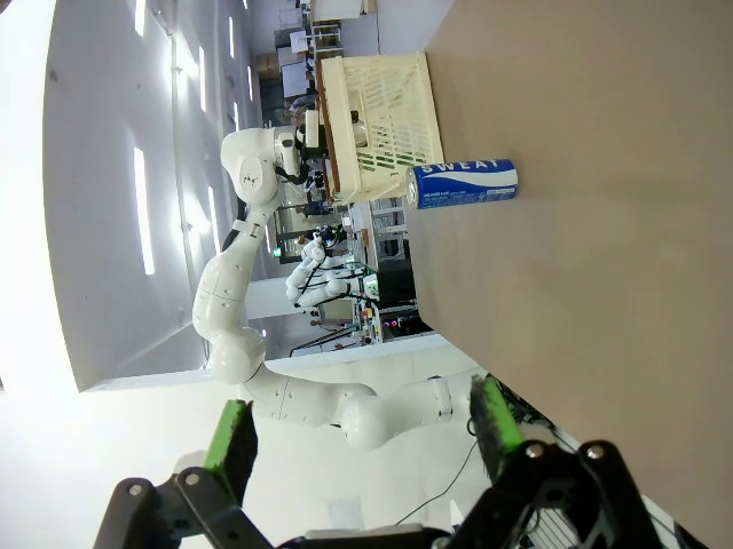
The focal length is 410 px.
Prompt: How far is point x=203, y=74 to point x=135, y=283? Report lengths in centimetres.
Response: About 337.0 cm

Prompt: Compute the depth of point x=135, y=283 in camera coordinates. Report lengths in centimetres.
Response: About 275.6 cm

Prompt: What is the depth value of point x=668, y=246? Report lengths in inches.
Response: About 9.8 in

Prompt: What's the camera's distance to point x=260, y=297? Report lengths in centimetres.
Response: About 546.2 cm

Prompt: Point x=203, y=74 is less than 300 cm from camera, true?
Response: No

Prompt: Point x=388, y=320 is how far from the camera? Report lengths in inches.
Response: About 156.9 in

